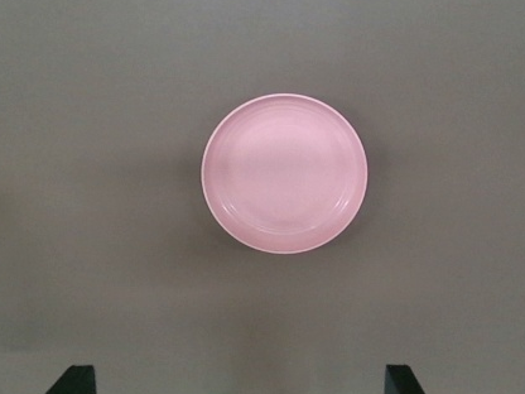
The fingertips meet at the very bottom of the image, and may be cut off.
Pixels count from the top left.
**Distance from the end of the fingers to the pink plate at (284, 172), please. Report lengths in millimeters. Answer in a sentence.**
The gap is 450 mm.

